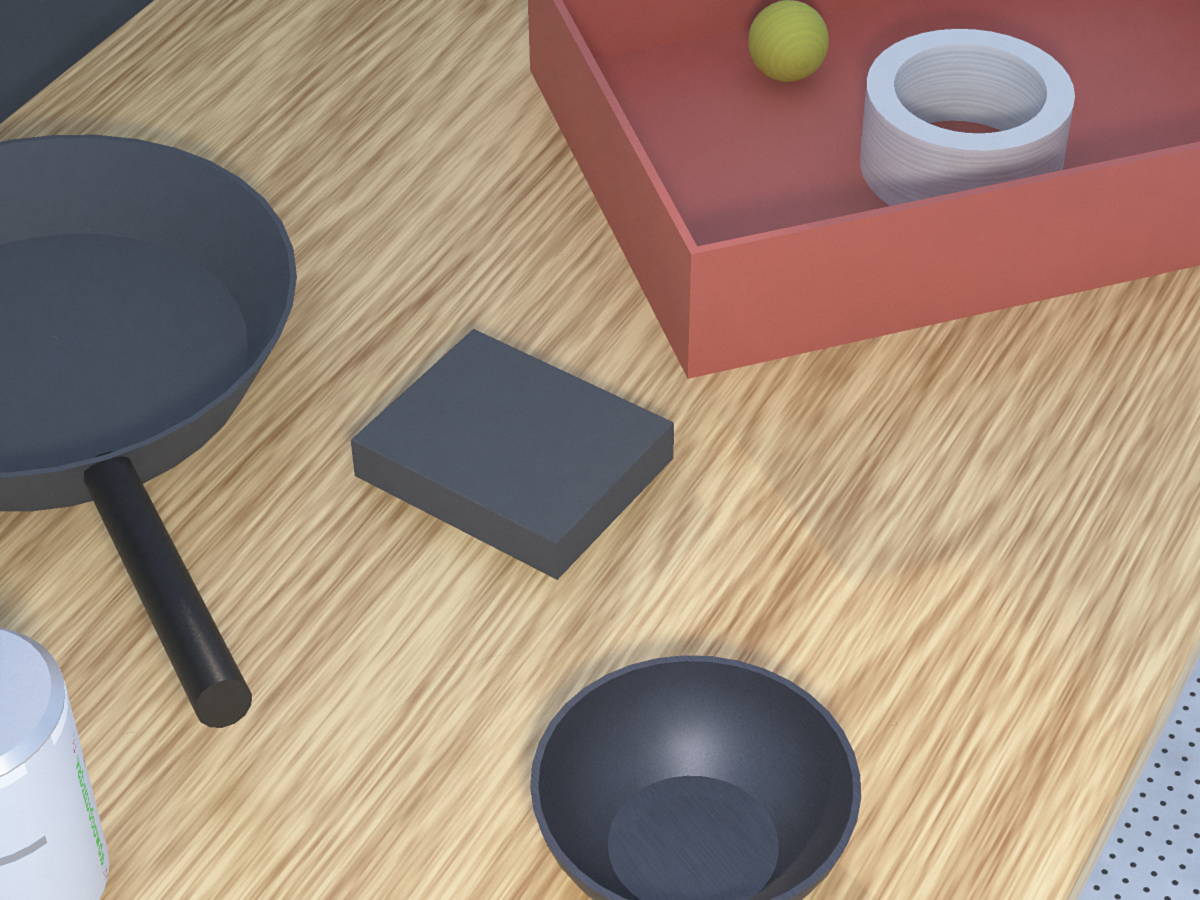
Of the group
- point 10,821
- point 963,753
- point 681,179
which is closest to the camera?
point 10,821

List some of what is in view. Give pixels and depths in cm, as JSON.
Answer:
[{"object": "box", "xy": [514, 452], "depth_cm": 101.6}, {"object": "bowl", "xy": [695, 784], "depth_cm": 91.0}]

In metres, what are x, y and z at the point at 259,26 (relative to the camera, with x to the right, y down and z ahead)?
(-0.189, -0.235, 1.293)

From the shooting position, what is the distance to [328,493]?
1032 millimetres

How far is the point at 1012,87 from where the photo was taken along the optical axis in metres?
1.194

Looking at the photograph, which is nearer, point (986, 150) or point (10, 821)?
point (10, 821)

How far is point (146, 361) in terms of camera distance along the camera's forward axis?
108.9cm

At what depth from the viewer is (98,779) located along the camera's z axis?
919 mm

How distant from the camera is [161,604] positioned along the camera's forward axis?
35.47 inches

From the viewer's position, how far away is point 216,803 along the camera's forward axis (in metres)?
0.911

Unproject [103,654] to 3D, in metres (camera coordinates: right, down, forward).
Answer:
(-0.206, 0.085, 0.966)

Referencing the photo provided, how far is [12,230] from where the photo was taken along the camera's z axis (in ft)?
3.779

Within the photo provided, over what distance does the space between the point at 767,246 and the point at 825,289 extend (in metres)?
0.045

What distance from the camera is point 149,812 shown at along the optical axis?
2.978ft

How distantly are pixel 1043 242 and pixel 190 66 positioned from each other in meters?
0.477

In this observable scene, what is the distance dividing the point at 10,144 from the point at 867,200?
0.426 meters

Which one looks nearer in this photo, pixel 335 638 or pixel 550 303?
pixel 335 638

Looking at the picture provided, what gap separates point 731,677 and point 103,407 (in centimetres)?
34.0
